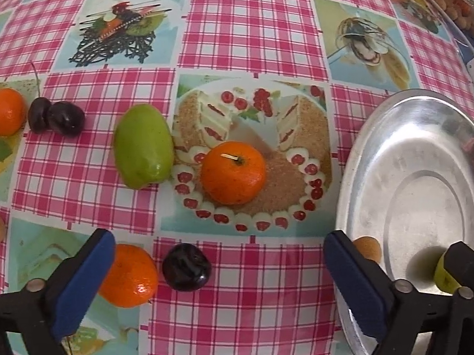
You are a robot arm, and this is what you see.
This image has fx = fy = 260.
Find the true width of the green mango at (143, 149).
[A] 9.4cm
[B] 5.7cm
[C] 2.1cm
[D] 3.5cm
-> D
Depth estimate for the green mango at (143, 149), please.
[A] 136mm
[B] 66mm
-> A
